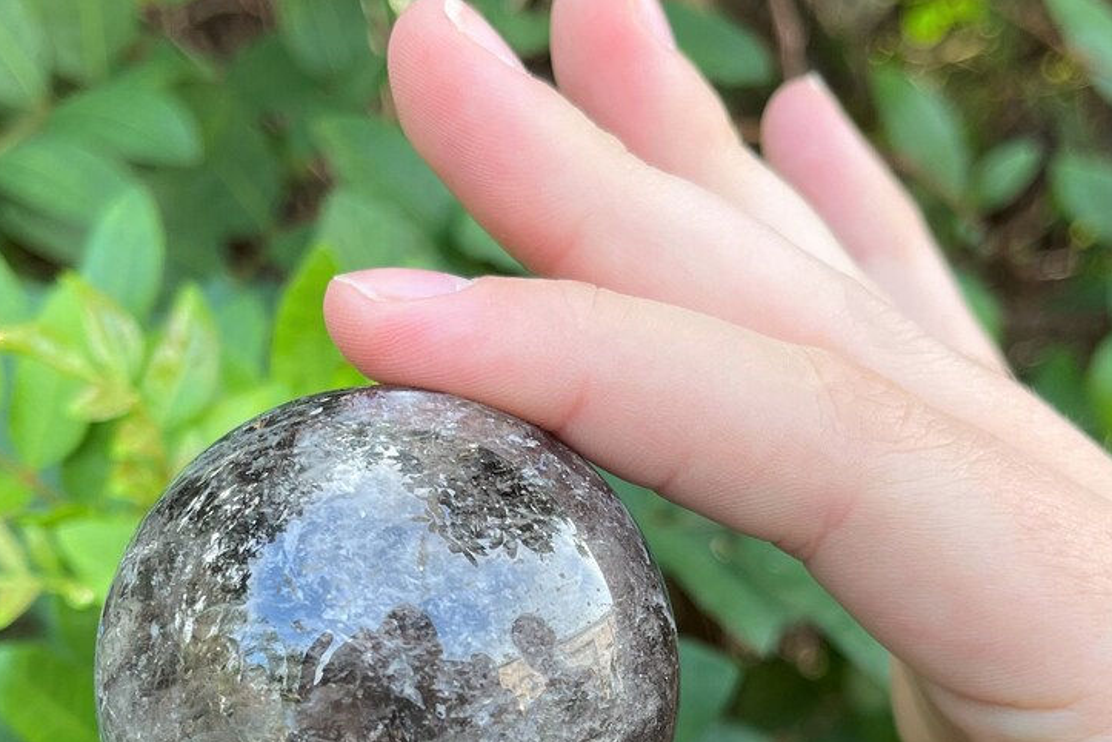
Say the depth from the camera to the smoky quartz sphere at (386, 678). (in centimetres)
15.6 cm
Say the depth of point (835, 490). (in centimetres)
18.4 cm
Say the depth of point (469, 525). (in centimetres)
16.2 cm
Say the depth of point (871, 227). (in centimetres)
27.1 cm
